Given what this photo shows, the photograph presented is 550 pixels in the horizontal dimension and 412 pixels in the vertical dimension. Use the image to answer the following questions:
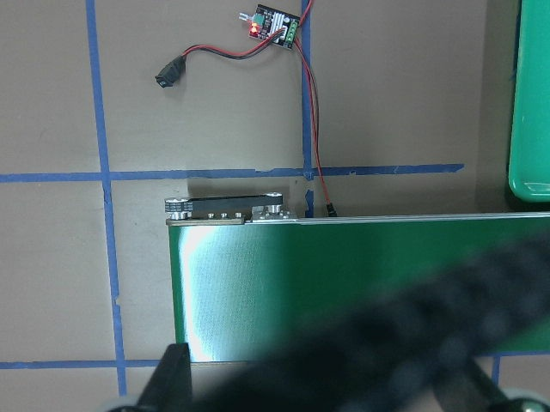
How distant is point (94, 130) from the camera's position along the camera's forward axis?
1.532ft

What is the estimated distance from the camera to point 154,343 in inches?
19.98

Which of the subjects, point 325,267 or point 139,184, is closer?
point 325,267

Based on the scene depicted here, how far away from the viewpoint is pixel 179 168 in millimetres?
474

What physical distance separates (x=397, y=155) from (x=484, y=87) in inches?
4.93

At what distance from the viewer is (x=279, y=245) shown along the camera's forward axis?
414 mm

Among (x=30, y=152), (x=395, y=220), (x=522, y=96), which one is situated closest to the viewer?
(x=395, y=220)

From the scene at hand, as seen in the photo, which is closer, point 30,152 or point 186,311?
point 186,311

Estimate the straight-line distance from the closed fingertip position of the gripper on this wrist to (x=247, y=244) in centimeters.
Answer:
25.8

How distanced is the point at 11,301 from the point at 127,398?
19.2 cm

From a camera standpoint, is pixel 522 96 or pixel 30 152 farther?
pixel 30 152

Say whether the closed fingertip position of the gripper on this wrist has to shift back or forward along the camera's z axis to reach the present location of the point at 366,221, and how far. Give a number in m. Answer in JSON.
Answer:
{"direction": "forward", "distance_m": 0.251}

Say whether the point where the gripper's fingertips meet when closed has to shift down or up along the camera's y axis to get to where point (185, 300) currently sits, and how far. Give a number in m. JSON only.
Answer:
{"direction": "down", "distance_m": 0.041}

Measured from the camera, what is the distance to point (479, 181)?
47.7 centimetres

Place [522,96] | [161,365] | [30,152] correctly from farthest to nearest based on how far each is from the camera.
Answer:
[30,152] → [522,96] → [161,365]

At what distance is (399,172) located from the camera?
0.48 m

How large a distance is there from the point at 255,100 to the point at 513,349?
1.304 feet

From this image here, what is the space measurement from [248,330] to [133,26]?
1.188 ft

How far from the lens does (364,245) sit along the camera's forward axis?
413 millimetres

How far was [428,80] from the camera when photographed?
46.0 cm

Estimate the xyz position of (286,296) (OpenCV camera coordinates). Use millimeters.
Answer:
(10, 94, 422)

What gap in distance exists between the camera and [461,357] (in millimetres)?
127

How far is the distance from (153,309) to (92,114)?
247 millimetres

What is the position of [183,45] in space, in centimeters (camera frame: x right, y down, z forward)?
(-10.7, -18.5, 45.3)

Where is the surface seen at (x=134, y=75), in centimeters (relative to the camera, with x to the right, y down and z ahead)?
(-16.4, -15.3, 45.8)

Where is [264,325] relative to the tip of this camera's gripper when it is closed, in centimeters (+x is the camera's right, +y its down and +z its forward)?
(-2.6, 6.9, 26.6)

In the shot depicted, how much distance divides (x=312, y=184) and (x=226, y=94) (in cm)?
14.5
